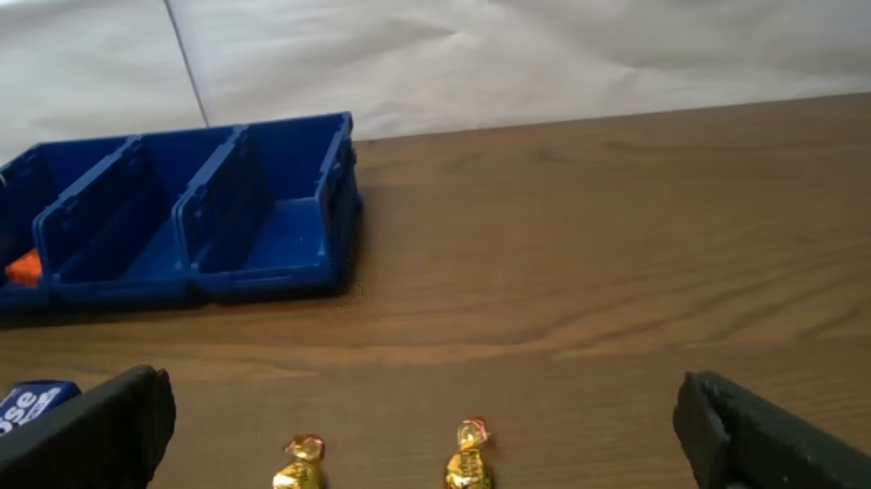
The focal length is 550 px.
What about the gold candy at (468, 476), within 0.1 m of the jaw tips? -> No
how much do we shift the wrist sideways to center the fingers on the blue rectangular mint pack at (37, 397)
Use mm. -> Left 225 mm
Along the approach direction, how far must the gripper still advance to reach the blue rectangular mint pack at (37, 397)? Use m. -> About 0.140 m
